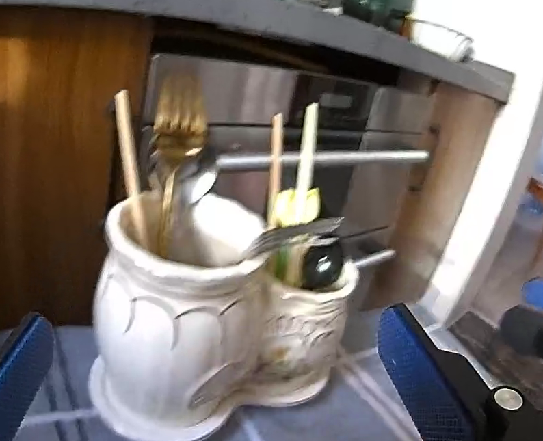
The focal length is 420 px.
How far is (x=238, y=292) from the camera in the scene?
205mm

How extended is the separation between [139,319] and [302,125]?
43.1cm

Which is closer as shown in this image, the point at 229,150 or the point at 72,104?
the point at 72,104

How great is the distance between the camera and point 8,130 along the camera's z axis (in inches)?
12.66

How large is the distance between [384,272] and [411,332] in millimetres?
933

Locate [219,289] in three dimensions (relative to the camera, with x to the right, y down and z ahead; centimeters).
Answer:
(-2.4, 3.2, 19.2)

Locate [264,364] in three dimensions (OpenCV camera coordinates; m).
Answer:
(-0.003, 0.090, 0.255)

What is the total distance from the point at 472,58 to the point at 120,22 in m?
1.077

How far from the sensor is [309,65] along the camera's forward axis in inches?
26.46

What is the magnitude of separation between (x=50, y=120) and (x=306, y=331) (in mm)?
293

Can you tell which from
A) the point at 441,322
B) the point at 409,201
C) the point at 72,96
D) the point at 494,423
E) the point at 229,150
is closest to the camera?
the point at 494,423

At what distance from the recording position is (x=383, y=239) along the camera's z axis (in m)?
0.900

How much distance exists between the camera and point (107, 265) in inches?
8.12

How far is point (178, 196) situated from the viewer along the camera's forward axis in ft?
0.775

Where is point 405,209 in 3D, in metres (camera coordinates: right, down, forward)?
(0.300, -0.022, 0.907)

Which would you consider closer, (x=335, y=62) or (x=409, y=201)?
(x=335, y=62)

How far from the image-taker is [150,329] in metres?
0.192

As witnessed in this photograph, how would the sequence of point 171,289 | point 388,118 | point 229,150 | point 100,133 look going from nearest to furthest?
point 171,289 → point 100,133 → point 229,150 → point 388,118

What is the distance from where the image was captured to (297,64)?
0.646m

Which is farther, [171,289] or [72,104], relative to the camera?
[72,104]

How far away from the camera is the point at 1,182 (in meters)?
0.340

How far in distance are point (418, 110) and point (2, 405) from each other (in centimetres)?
80.2

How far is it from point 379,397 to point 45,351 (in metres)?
0.313
